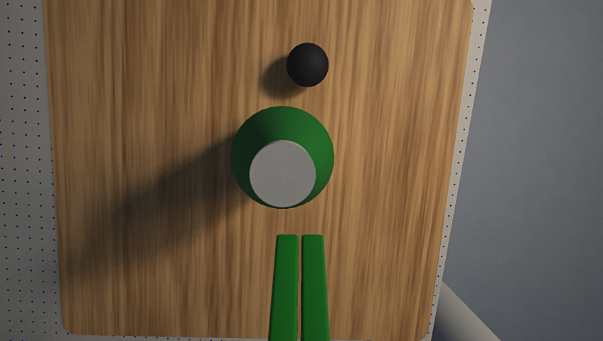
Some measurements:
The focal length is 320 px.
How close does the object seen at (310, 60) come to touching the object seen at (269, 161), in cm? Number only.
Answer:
2.5
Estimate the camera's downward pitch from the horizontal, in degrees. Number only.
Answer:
80
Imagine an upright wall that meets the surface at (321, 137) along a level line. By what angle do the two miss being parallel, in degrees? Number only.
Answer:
27
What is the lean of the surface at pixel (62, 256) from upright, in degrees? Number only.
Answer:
87
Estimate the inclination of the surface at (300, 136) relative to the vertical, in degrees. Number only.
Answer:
27
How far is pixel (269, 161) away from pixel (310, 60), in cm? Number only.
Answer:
16.9
